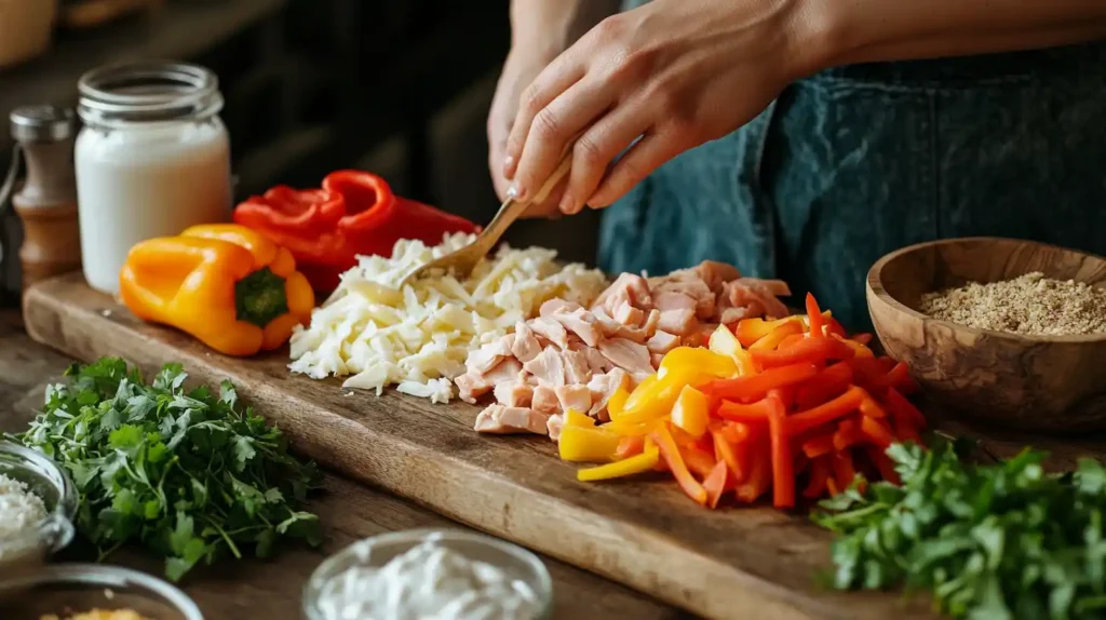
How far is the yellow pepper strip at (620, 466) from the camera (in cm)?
125.8
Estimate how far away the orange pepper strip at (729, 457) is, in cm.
124.0
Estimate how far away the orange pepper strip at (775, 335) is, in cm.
130.6
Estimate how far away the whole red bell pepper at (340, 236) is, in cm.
148.4
